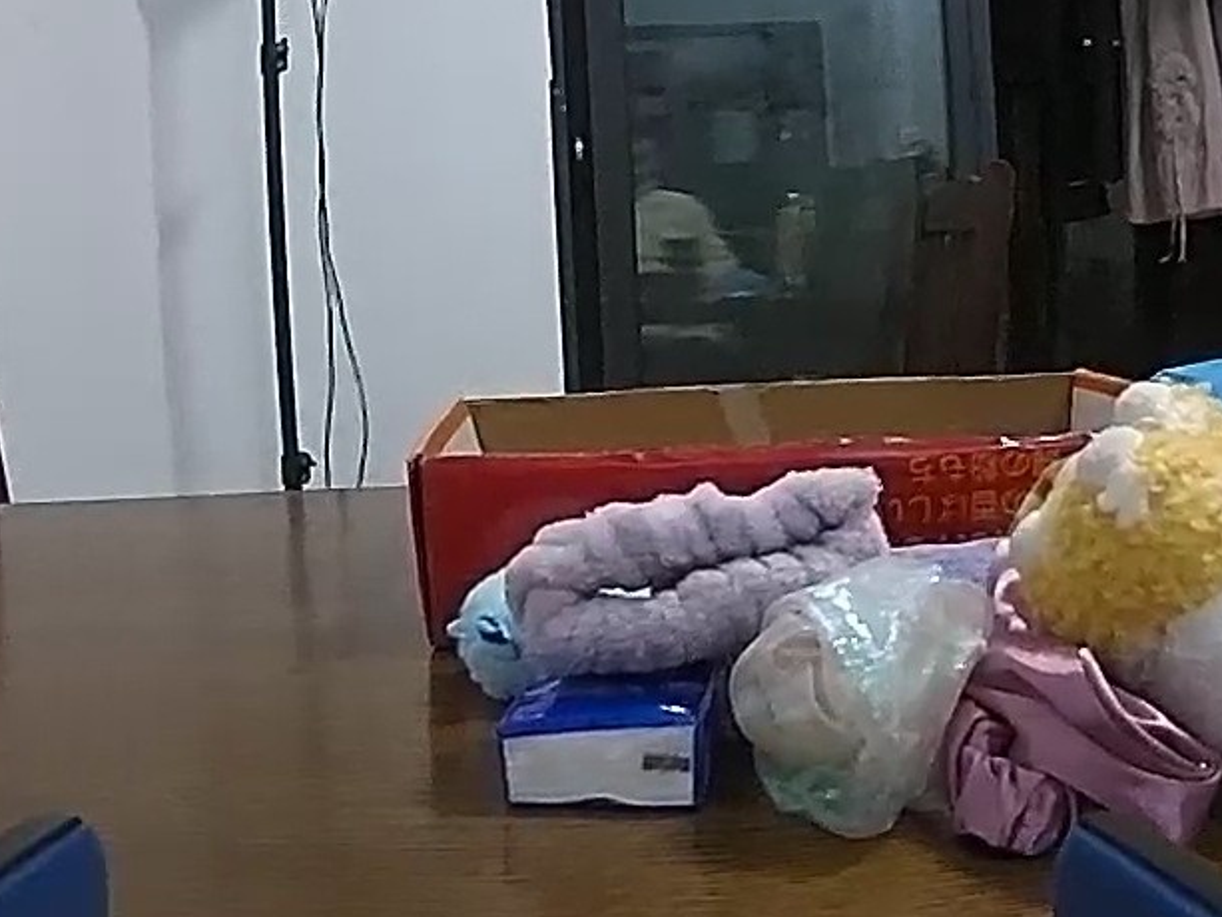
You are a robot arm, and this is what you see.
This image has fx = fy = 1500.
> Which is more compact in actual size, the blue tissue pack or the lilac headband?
The blue tissue pack
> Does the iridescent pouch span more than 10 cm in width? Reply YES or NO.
NO
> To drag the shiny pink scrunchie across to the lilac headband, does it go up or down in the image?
Up
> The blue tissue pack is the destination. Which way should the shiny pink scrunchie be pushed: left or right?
Left
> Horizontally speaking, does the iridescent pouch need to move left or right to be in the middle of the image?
Left
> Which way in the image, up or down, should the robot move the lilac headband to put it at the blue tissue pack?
Down
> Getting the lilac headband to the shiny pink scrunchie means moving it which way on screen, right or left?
Right
